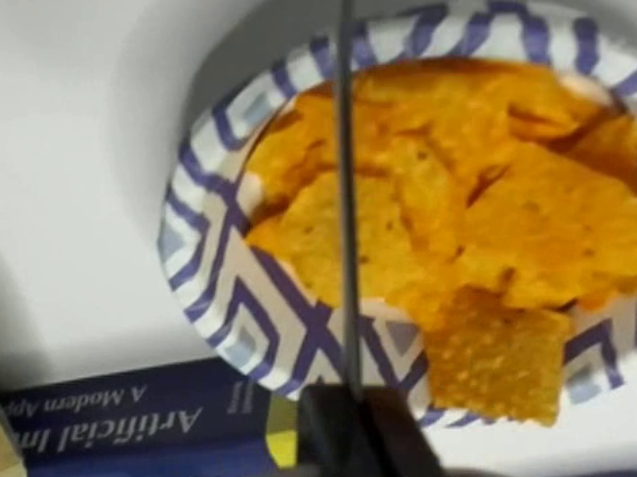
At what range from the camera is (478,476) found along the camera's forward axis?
13.4 cm

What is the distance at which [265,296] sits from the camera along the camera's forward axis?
307 millimetres

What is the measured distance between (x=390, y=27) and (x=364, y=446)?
0.357ft

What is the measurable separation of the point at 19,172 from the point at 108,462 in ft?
0.360

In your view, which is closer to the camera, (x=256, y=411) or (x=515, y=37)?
(x=515, y=37)

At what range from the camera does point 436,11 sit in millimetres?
222

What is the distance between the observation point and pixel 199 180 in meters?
0.255

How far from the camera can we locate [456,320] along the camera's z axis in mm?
316

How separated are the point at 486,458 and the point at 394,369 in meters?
0.096

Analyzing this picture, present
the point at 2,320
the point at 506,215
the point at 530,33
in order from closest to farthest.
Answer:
1. the point at 530,33
2. the point at 506,215
3. the point at 2,320

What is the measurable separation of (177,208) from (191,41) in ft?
0.147

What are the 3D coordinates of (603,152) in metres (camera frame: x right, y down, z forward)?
(0.071, -0.021, 0.272)

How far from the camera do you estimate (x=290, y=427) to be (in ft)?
1.063

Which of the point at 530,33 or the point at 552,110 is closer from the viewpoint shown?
the point at 530,33

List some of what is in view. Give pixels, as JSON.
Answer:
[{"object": "grey utensil", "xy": [345, 173]}]

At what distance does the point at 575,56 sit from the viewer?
22.5 centimetres

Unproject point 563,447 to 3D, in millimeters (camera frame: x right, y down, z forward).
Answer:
(91, 80, 389)

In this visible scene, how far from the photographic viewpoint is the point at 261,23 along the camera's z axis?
264mm
